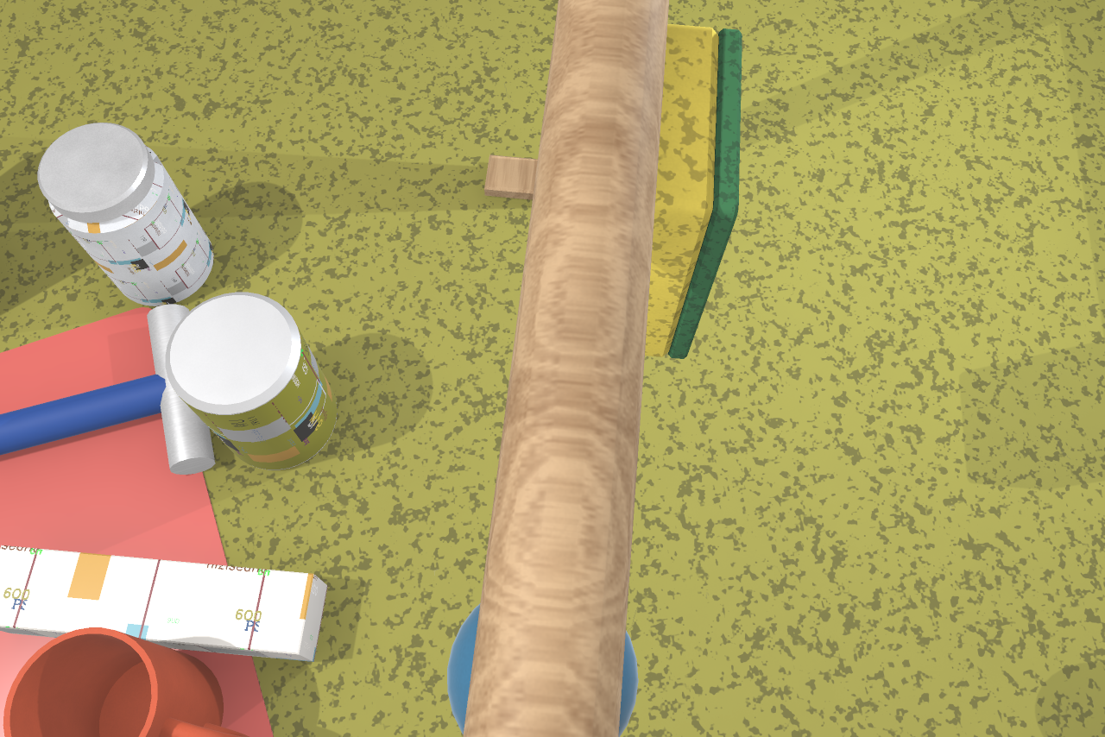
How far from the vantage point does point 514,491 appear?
0.577 feet

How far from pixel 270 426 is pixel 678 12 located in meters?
0.47

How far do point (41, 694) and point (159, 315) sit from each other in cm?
24.3

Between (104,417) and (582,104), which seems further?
(104,417)

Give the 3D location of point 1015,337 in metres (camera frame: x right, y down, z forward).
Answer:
(0.318, -0.021, 0.647)

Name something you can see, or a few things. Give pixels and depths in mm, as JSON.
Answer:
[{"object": "box", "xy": [162, 601], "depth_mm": 530}, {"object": "can", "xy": [252, 380], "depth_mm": 509}]

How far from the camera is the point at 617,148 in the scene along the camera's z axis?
0.20 metres

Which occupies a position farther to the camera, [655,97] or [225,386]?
[225,386]

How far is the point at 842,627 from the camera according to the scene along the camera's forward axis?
569 millimetres

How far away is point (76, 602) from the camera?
0.53 m

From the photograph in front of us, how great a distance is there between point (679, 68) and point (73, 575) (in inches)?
18.31

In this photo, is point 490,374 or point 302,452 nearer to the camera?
point 302,452

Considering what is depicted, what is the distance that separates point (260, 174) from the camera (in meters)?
0.69

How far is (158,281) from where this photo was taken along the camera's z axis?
2.010 feet

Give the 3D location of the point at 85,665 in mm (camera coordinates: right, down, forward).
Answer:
(-249, 159, 503)

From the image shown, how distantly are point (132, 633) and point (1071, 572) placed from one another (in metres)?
0.56

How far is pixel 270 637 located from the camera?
1.715ft

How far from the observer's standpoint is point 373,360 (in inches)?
24.96
